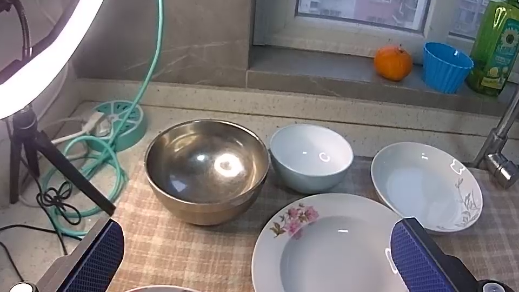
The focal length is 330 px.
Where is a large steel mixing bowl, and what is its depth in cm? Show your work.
Position in the image: (207, 171)
Opposite edges: (145, 162), (263, 182)
Apparent span = √((263 - 145)² + (182 - 162)²) = 120 px
Physical span ≈ 14.2 cm
Distance from the camera = focal length × physical span / apparent span = 330 × 14.2 / 120 = 39.0 cm
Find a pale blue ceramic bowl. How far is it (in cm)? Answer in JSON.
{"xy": [310, 157], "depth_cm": 45.7}
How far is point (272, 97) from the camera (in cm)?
61.1
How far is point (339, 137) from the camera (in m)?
0.46
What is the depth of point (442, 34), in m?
0.65
